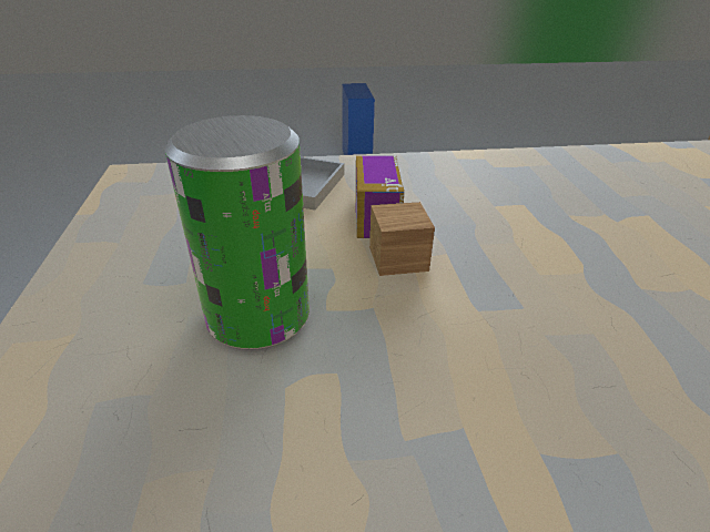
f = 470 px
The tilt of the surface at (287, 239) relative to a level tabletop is 90°.
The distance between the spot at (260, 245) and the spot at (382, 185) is 15.5cm.
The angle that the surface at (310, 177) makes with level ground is 0°.
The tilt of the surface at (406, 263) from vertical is 0°.
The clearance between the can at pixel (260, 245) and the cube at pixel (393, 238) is 5.9cm.
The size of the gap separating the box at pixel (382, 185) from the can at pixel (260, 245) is 8.2cm.
